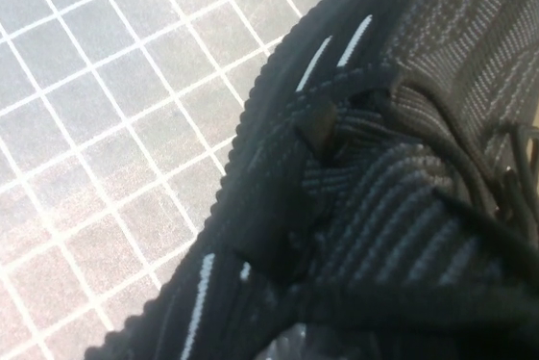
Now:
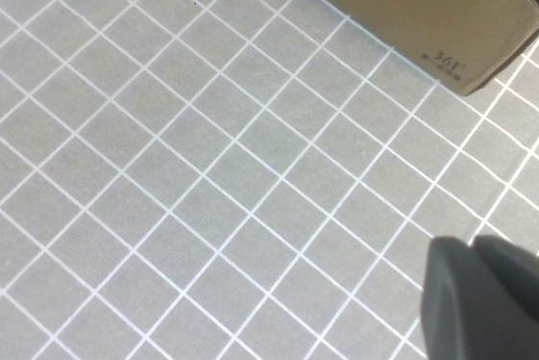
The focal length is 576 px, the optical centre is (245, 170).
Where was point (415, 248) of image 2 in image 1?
out of view
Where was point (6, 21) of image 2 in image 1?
[111, 110]
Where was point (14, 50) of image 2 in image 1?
[111, 148]
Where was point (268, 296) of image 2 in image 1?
out of view
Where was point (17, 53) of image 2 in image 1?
[113, 152]
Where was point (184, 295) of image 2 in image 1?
out of view
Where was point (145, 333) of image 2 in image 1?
out of view
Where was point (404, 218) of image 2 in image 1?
out of view
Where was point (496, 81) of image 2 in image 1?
out of view
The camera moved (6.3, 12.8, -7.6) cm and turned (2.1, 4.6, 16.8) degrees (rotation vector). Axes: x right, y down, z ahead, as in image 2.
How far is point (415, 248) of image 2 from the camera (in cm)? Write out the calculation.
Same point in image 1: out of view, so can't triangulate
Depth ≈ 44.9 cm
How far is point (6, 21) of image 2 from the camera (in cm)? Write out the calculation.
Same point in image 1: (111, 110)
Lens distortion: small
Without the rotation = (111, 110) rotated by (-2.1, -4.6, -16.8) degrees = (53, 179)
Disparity in y = 179 − 21 = 158 px
Pixels from centre = 179 − 170 = 9 px
Depth = (focal length × move down − pixels from centre × move ahead) ÷ disparity = (576 × 12.8 − 9 × (-7.6)) ÷ 158 = (7372.8 − (-68.4)) ÷ 158 = 7441.2 ÷ 158 = 47.1 cm
